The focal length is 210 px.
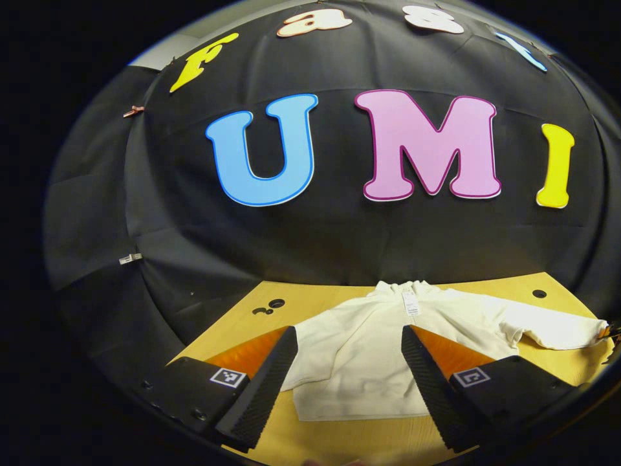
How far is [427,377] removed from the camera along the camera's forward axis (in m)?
0.070

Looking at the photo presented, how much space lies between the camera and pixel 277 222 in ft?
1.907

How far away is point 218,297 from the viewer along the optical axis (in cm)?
75.5

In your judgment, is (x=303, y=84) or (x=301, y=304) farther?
(x=301, y=304)

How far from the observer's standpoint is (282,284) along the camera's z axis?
2.420 feet

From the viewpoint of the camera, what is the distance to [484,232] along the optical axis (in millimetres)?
411

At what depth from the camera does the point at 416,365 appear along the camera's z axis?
0.091 metres

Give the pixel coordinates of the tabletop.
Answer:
(325, 440)

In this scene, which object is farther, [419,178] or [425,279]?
[425,279]

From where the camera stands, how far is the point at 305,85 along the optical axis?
39.1 cm

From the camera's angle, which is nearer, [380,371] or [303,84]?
[380,371]

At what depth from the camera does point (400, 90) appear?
0.329m

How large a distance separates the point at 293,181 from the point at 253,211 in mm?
169

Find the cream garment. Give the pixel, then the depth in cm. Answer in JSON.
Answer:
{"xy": [357, 363], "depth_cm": 31.8}

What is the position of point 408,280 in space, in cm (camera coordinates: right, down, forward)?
(29.6, 16.7, 56.6)

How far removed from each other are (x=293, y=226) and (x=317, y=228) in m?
0.071

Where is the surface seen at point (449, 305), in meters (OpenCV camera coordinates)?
(0.360, 0.222, 0.428)

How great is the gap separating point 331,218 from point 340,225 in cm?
3.2

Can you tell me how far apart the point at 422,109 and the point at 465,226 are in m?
0.349
